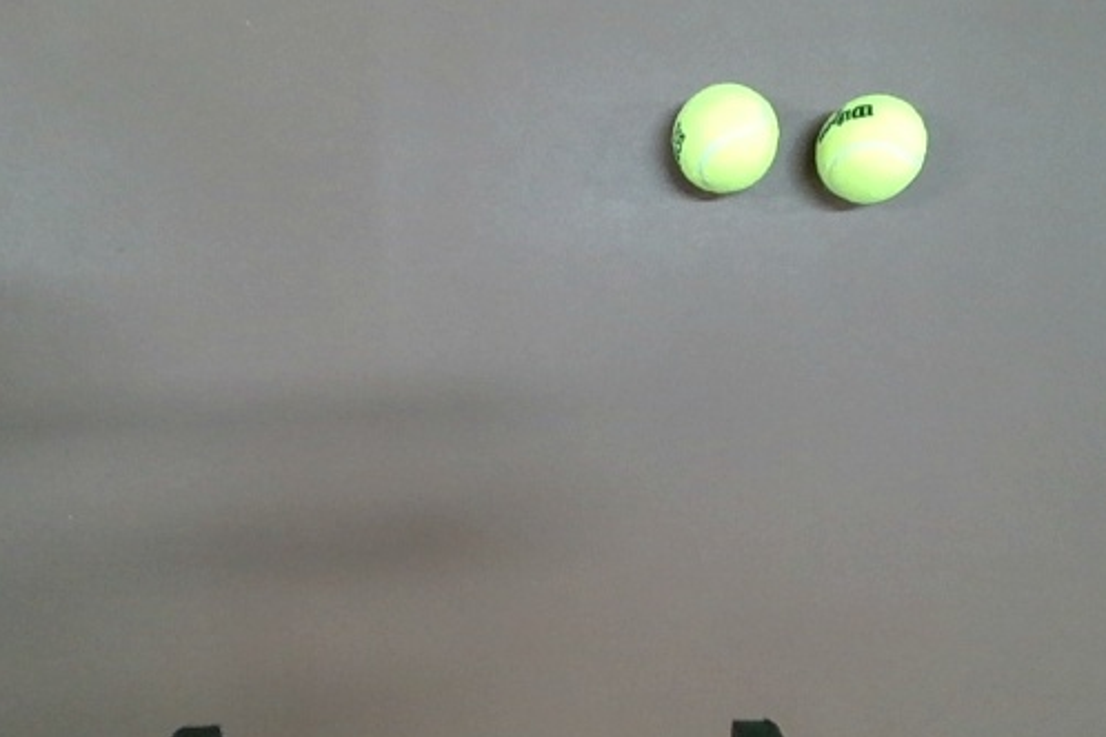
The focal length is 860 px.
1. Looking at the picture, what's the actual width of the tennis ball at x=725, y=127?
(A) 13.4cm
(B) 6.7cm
B
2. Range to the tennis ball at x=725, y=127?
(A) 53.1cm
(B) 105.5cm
A
